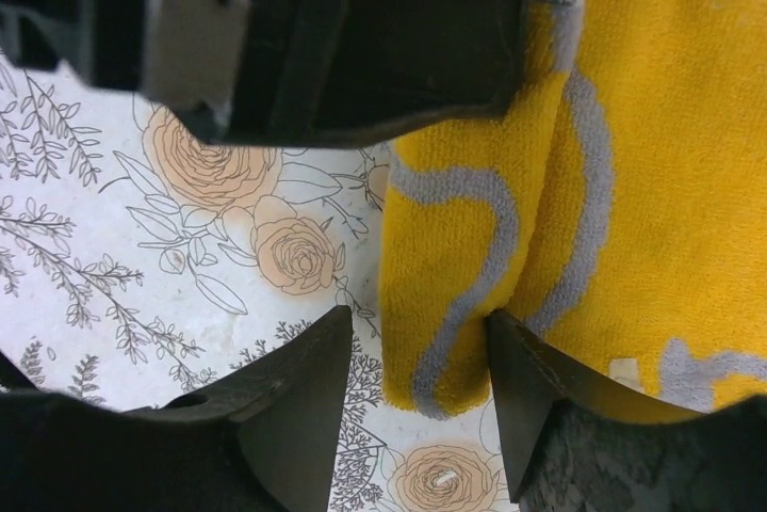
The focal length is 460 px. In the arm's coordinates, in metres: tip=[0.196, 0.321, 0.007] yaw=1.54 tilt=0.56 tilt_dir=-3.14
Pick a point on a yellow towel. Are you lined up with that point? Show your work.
Yellow towel: at (643, 213)
Where the gripper would land: (418, 315)
Gap right in the picture ≈ 0.063 m
Gap up in the picture ≈ 0.036 m
Picture right, in the arm's axes = (cos(yaw), sin(yaw)) = (cos(1.54), sin(1.54)) = (0.031, 1.000)
Picture up, in the arm's axes = (-sin(yaw), cos(yaw)) = (-1.000, 0.031)
Move = gap right × picture right + gap up × picture up = 0.063 × (0.031, 1.000) + 0.036 × (-1.000, 0.031) = (-0.034, 0.064) m
Goal = tip + move = (0.196, 0.321) + (-0.034, 0.064) = (0.162, 0.385) m
Distance to move = √((-0.034)² + 0.064²) = 0.072 m
Lined up (within 0.02 m)? 0.072 ≥ 0.02, so no
